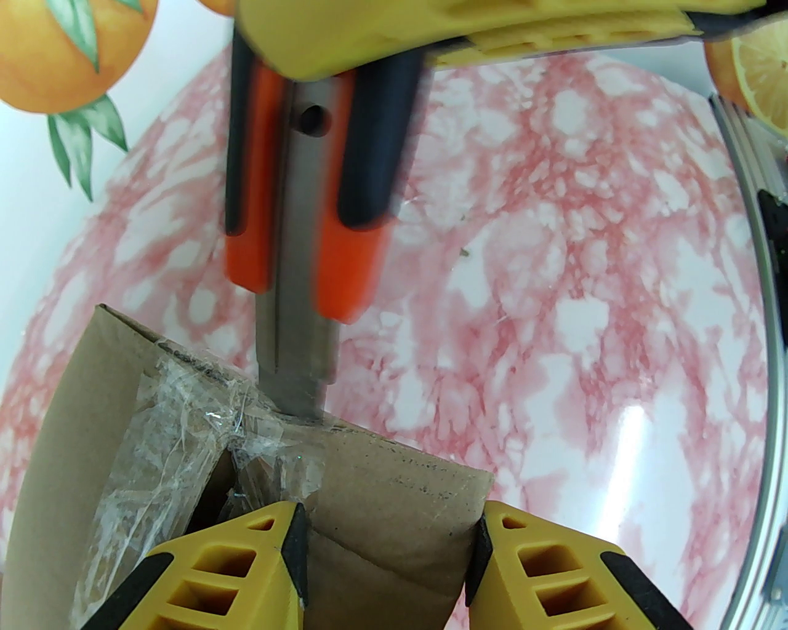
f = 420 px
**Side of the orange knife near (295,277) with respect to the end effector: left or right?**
left

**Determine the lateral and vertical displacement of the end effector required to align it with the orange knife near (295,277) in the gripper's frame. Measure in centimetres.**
left 1.1 centimetres; up 5.5 centimetres

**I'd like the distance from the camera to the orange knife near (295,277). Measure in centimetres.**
7.5 centimetres

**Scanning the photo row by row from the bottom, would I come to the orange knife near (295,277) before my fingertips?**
no

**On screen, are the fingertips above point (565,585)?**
yes

